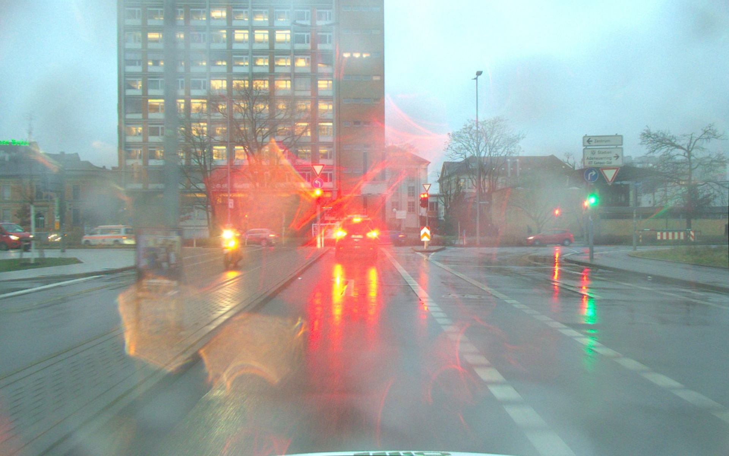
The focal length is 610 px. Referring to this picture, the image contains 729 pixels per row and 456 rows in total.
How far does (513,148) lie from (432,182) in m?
10.4

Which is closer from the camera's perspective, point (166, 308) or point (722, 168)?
point (166, 308)

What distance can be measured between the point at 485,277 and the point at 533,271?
6556 millimetres

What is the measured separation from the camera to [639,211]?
2656cm

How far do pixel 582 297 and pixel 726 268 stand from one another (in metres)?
7.50

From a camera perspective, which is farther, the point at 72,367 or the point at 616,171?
the point at 616,171

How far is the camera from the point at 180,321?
26.2 feet

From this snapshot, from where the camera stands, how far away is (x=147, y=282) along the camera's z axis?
788cm

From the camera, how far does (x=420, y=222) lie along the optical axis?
114 ft

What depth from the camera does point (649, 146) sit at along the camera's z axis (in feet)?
86.1

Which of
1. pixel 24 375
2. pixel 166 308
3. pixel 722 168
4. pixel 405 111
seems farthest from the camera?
pixel 405 111

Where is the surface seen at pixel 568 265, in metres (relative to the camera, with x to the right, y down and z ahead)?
(8.83, 1.74, 27.39)

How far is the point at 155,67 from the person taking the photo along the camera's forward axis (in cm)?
795

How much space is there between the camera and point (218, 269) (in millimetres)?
7983

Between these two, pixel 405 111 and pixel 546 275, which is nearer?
pixel 546 275

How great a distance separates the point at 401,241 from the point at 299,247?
5.84 m

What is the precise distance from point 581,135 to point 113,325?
2291cm

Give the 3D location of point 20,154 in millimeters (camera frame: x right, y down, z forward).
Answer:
(-14142, -2698, 24799)

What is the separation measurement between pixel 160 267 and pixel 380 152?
27.5 m

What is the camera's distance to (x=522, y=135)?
27671 millimetres

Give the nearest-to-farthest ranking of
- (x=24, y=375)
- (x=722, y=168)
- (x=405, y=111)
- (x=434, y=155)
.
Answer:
1. (x=24, y=375)
2. (x=722, y=168)
3. (x=434, y=155)
4. (x=405, y=111)

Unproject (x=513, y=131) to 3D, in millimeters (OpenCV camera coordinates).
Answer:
(6464, -3981, 27711)

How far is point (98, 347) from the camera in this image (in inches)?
269
